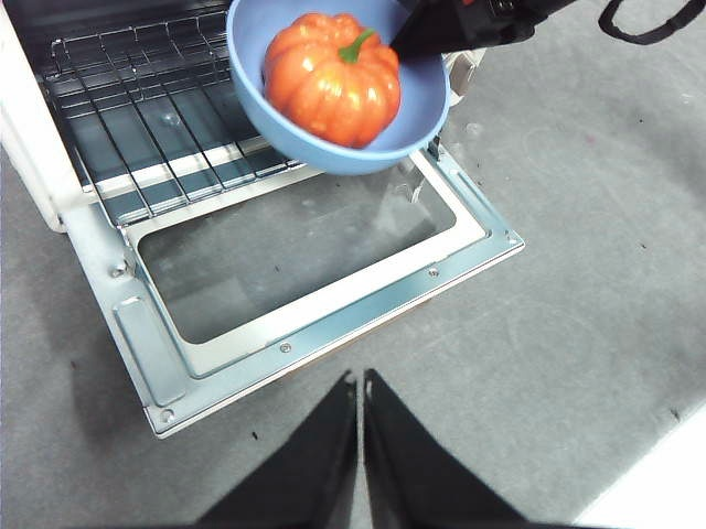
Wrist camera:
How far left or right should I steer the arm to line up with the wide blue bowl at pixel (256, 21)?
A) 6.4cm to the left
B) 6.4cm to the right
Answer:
A
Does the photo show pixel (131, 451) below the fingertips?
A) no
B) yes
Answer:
B
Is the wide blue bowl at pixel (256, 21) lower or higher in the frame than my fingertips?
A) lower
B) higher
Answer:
B
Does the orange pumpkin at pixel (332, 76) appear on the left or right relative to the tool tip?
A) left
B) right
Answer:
A
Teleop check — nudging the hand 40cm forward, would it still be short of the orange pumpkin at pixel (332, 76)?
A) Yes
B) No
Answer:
B
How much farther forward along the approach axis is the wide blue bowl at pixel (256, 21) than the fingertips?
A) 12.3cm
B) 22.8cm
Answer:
B
